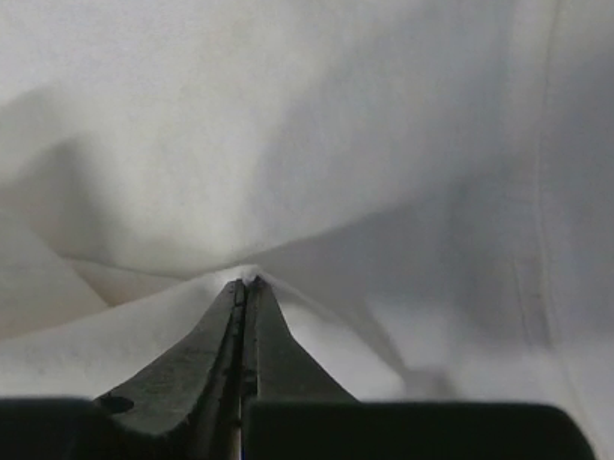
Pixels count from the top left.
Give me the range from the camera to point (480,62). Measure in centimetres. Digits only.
12.9

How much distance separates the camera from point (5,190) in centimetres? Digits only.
16.8

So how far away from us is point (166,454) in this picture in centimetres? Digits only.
4.4

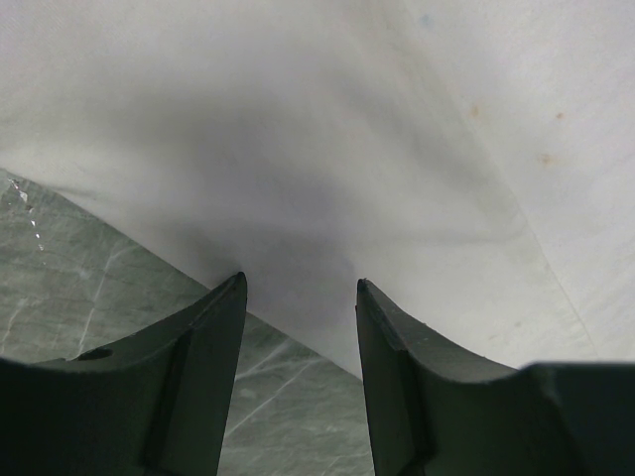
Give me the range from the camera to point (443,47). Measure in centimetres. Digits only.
14.0

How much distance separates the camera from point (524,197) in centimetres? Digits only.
18.4

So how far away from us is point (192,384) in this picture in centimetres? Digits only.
8.8

